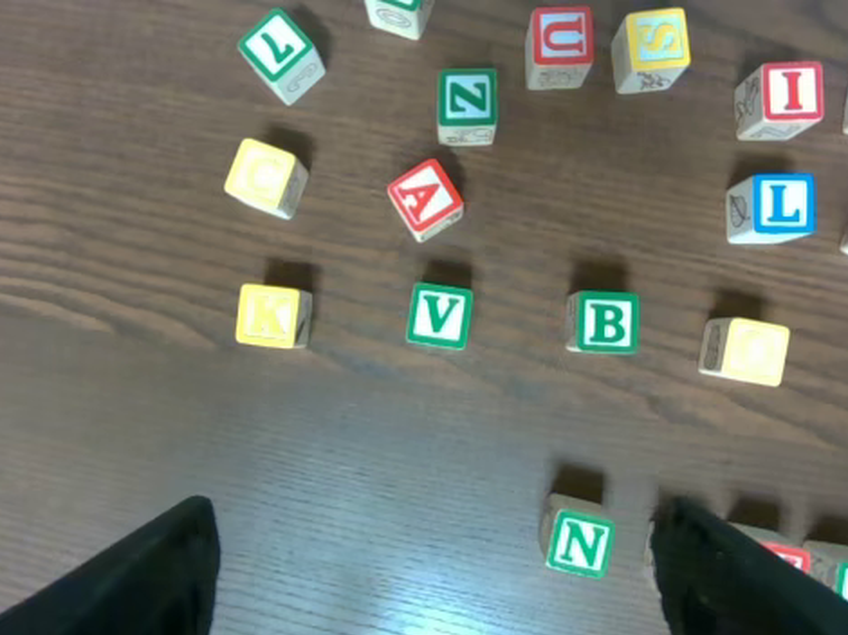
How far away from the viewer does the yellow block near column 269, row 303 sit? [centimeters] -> Depth: 29.6 cm.
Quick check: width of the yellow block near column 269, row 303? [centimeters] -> I'd put it at 3.0 cm.
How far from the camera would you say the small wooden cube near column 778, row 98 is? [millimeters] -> About 291 mm from the camera.
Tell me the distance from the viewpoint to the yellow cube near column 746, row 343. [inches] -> It's about 11.3 in away.
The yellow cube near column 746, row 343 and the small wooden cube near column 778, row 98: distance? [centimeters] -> Best guess: 12.4 cm.
